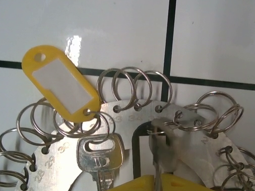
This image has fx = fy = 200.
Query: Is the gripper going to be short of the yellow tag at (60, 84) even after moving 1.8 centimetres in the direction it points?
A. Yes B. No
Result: A. Yes
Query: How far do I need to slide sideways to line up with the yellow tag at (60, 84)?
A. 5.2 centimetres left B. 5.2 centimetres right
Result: A. 5.2 centimetres left
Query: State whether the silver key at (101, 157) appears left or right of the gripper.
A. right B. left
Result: B. left
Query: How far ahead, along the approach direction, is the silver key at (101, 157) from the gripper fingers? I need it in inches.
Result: 0.8 inches
